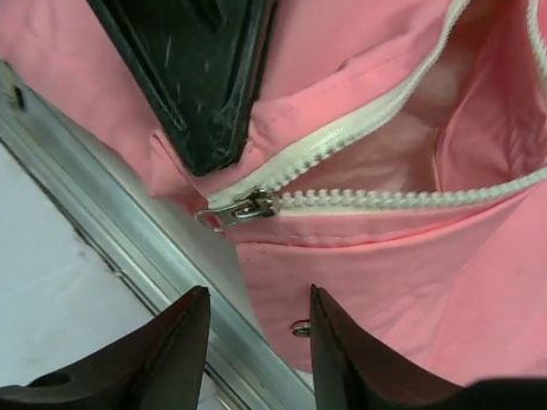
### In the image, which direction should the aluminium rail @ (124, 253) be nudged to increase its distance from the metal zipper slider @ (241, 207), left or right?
Left.

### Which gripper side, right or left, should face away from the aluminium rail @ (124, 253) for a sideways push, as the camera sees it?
Right.

